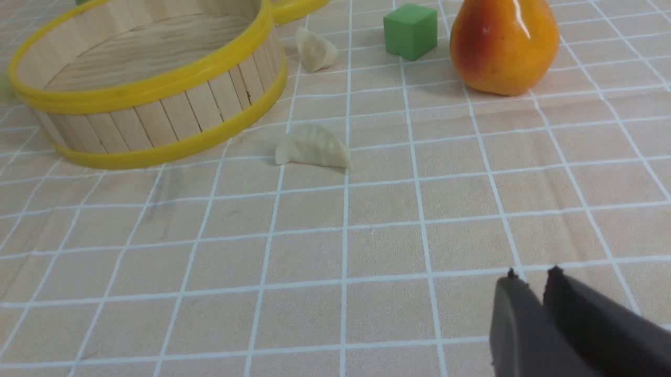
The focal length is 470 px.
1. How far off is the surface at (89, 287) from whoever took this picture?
29.6cm.
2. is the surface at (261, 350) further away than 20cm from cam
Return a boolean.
True
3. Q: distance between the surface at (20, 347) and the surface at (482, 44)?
35.5cm.
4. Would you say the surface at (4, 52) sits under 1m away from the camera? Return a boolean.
True
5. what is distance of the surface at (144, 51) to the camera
46.2cm.
